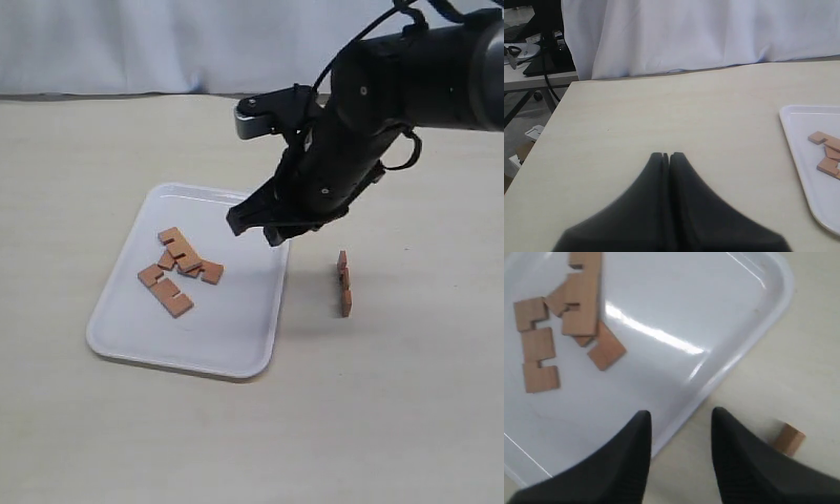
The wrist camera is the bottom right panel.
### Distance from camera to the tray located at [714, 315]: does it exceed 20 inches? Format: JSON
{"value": false}

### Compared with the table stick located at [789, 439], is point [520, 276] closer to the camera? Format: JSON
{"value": false}

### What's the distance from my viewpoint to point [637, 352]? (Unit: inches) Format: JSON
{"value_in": 8.1}

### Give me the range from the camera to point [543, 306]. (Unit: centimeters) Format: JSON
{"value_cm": 20.7}

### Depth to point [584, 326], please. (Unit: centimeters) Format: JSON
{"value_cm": 19.9}

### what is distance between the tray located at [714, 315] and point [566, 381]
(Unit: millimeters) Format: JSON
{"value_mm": 130}

